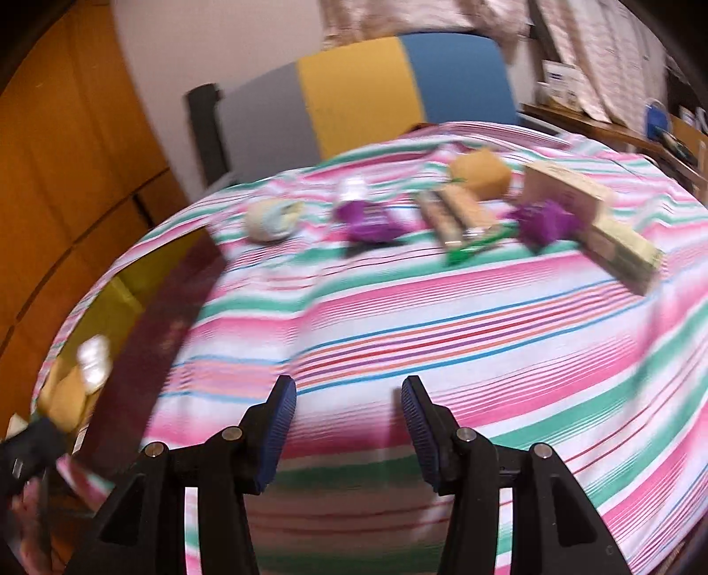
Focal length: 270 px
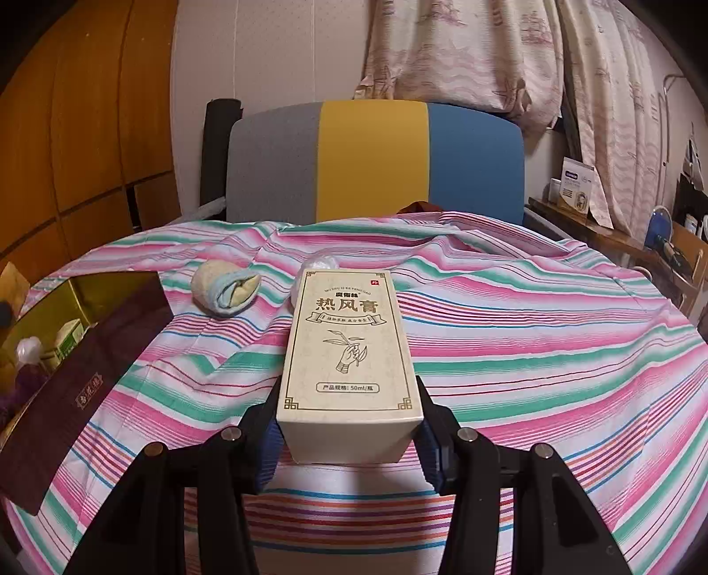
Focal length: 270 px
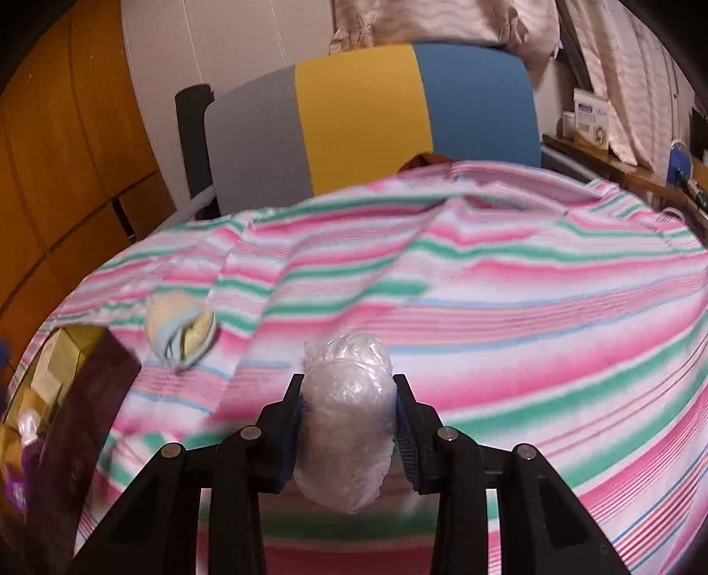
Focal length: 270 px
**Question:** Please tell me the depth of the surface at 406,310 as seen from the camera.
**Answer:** 17 cm

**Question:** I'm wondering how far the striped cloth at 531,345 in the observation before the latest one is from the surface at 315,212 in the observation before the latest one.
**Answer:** 82 cm

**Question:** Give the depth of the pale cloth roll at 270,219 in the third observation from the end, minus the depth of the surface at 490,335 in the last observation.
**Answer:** 10 cm

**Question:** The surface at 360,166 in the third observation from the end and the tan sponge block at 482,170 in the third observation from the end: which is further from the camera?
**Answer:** the surface at 360,166 in the third observation from the end

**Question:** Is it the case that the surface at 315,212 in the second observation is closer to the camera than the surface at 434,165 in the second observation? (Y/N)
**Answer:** N

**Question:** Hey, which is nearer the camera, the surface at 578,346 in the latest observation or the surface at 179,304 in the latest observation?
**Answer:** the surface at 578,346 in the latest observation

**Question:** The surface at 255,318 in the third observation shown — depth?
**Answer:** 22 cm

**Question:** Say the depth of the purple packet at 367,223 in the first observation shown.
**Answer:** 21 cm

